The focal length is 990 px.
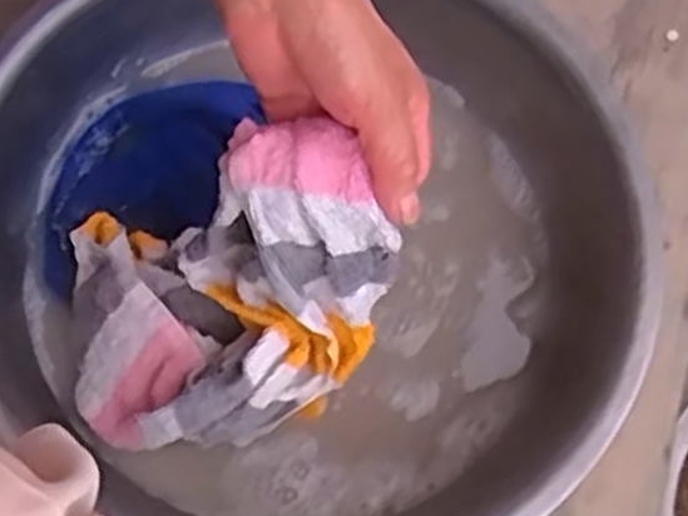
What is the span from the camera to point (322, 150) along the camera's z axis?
417mm

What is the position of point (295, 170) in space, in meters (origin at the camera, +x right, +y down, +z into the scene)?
(-0.021, -0.037, 0.416)

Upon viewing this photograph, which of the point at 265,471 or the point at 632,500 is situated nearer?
the point at 265,471

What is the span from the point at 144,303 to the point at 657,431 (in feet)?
1.38

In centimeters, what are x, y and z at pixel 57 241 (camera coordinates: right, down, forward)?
(-16.6, -1.0, 56.2)

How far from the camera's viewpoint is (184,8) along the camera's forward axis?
577 millimetres

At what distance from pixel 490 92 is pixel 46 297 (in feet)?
0.94

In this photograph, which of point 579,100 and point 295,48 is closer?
point 295,48

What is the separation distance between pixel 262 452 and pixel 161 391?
72 millimetres

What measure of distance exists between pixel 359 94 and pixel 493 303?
23.4 centimetres

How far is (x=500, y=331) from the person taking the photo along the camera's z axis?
589mm

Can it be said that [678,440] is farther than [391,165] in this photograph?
Yes

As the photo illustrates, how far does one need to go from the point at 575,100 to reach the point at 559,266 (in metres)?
0.09

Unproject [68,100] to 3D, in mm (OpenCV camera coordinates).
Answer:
(-168, -96, 588)

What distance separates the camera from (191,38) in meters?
0.59

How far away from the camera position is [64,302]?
552 millimetres

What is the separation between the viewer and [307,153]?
416 millimetres

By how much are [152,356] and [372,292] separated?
0.391 ft

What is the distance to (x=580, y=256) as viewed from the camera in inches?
21.65

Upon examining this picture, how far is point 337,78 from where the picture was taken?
1.287 feet

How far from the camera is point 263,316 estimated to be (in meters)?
0.47

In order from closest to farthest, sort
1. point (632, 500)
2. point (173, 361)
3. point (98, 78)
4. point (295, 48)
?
point (295, 48) → point (173, 361) → point (98, 78) → point (632, 500)

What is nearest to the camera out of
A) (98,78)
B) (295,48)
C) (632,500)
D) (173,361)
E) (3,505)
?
(3,505)
